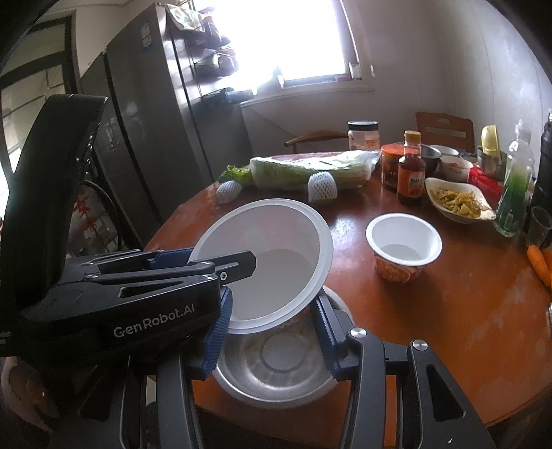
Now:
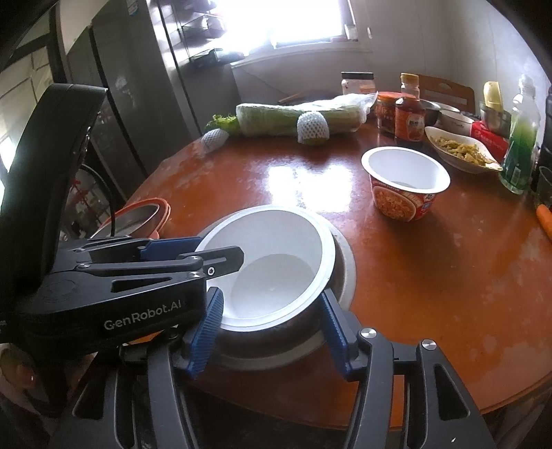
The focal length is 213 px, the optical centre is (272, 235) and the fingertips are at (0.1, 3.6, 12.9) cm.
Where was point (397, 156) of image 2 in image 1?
[397, 224]
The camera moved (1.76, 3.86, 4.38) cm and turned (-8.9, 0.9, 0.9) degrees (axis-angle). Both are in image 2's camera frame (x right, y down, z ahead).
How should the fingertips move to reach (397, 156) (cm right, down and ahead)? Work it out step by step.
Match in image 1: (397, 224)
Lens distortion: too large to triangulate
Depth ≈ 23.1 cm
Right of the camera ≈ 16.4 cm
Down from the camera ≈ -10.3 cm
From the fingertips = (right, down, depth) − fingertips = (16.4, -10.3, 23.1) − (0.1, 3.6, 12.9) = (16.3, -13.9, 10.2) cm
Between the fingers? no
